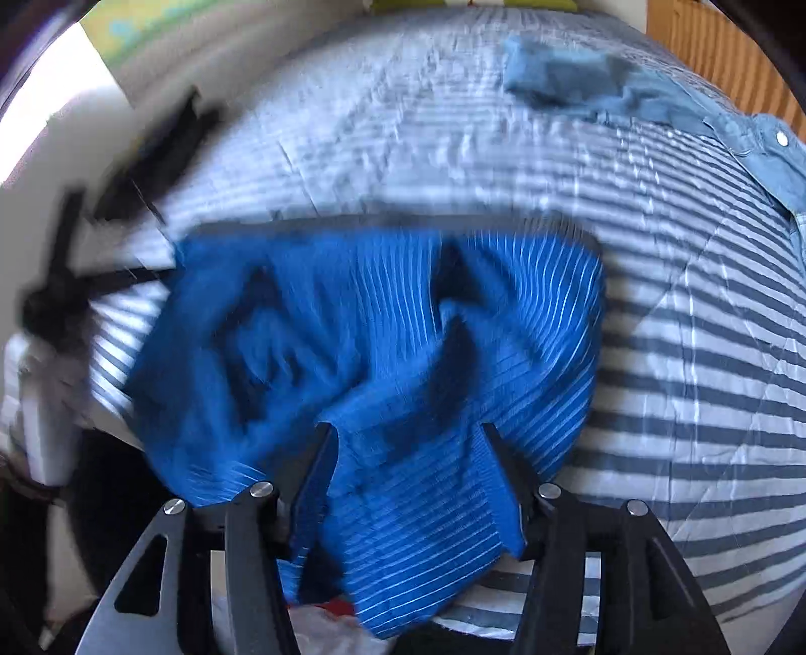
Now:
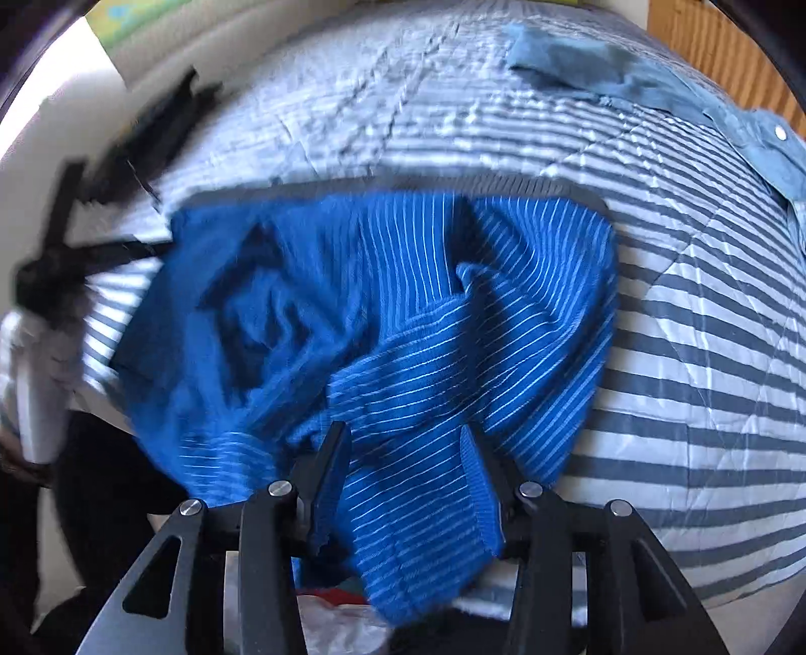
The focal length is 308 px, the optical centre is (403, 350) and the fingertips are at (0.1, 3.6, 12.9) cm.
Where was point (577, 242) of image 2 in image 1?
[564, 280]
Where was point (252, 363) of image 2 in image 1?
[254, 398]
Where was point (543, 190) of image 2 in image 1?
[532, 227]
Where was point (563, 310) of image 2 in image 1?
[548, 349]
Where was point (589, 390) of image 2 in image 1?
[570, 427]
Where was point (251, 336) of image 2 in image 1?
[253, 372]
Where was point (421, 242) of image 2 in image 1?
[409, 284]
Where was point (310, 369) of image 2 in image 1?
[307, 409]
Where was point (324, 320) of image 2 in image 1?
[320, 360]
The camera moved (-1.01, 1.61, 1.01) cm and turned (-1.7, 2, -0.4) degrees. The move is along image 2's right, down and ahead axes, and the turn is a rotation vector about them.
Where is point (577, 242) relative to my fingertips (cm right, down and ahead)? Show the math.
In image 1: (564, 280)
Lens distortion: too large to triangulate
Estimated depth ≈ 12.3 cm
Right of the camera ≈ 8.3 cm
Down from the camera ≈ -5.1 cm
From the fingertips = (right, down, depth) - fingertips = (8.3, -5.1, 12.3) - (0.1, 3.6, 12.9) = (8.2, -8.7, -0.6) cm
Between the fingers? no
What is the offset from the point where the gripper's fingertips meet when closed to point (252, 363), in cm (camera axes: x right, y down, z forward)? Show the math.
In image 1: (254, 398)
Lens distortion: too large to triangulate
Estimated depth ≈ 14.4 cm
Right of the camera ≈ -7.7 cm
Down from the camera ≈ 0.6 cm
From the fingertips = (right, down, depth) - fingertips = (-7.7, 0.6, 14.4) - (0.1, 3.6, 12.9) = (-7.8, -3.0, 1.5) cm
Between the fingers? no
